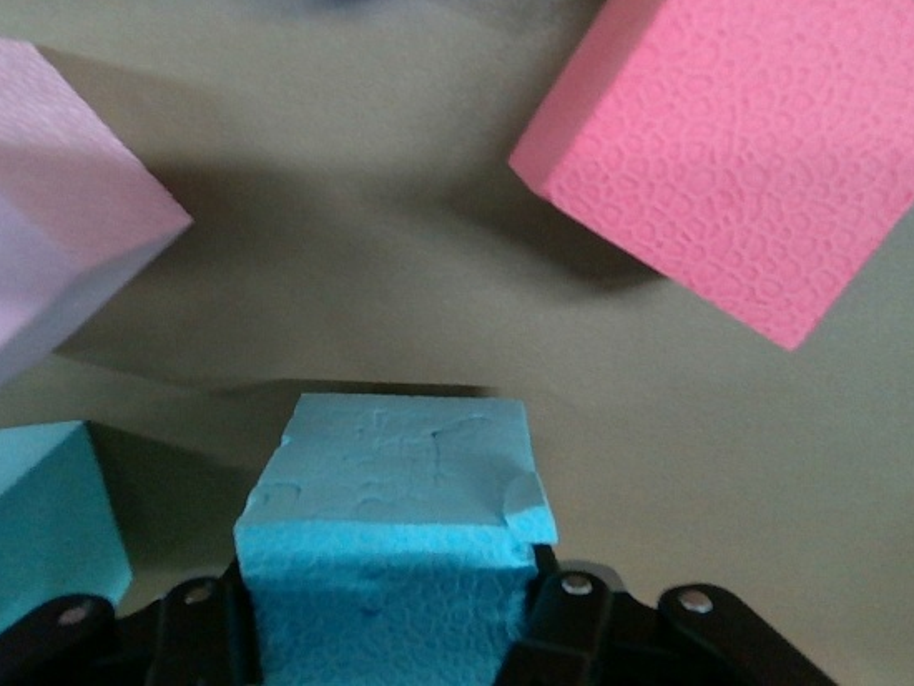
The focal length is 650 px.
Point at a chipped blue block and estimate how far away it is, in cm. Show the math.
Location: (396, 519)
Edge pixels: (236, 539), (555, 539)
Span in pixels = 555 - 236 = 319 px
Physical span ≈ 5.9 cm
Distance from the camera = focal length × physical span / span in pixels = 650 × 5.9 / 319 = 12.0 cm
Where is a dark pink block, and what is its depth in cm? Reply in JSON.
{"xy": [761, 100], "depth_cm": 10.9}
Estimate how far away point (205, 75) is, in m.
0.165
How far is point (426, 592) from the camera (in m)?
0.117
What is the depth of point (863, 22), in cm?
10.6
